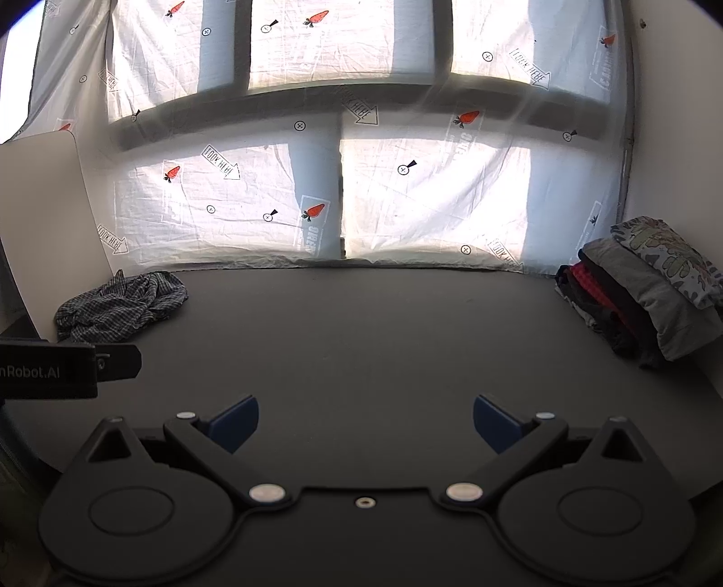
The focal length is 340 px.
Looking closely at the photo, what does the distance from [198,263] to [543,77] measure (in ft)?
3.844

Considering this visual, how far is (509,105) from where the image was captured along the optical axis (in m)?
0.696

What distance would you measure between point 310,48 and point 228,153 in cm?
36.8

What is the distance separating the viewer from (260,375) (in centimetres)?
55.5

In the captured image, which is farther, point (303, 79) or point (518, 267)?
point (518, 267)

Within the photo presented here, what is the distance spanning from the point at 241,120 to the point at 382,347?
2.311 ft

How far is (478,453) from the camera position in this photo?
0.411 meters

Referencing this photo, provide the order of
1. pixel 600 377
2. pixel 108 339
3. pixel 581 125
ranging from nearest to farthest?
pixel 600 377, pixel 108 339, pixel 581 125

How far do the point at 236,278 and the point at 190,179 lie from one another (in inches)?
13.46

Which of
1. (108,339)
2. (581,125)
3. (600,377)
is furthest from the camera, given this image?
(581,125)

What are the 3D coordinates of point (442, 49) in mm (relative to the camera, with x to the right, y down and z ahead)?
(182, -668, 642)

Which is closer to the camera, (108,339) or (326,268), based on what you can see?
(108,339)

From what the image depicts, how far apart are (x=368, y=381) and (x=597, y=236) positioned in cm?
82.2

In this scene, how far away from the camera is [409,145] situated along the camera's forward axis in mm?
781

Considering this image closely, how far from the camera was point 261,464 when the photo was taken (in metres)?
0.398

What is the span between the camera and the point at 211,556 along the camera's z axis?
0.038 meters

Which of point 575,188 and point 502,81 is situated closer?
point 502,81

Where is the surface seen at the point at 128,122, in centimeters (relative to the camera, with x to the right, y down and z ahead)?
(-76.4, -60.8, 72.9)

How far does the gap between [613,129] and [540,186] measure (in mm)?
316

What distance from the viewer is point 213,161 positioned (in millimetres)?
816

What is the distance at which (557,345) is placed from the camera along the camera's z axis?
619 millimetres

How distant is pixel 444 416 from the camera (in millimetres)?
473

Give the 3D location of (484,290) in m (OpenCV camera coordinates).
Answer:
(0.292, -0.062, 0.832)
